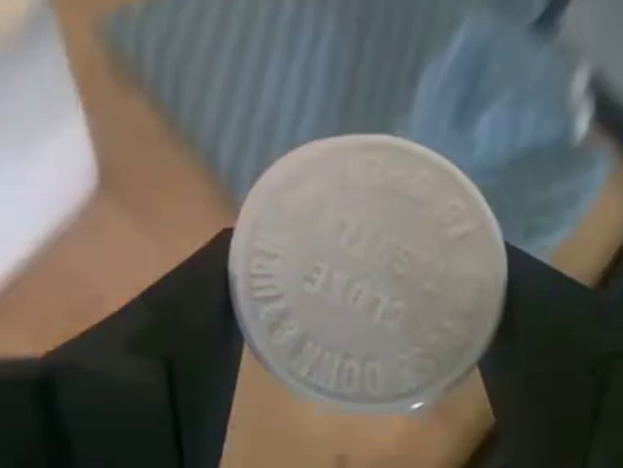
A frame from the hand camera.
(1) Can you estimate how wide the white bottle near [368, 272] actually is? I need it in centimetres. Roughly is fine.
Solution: 4 cm.
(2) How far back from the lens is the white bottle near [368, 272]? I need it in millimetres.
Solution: 87 mm.
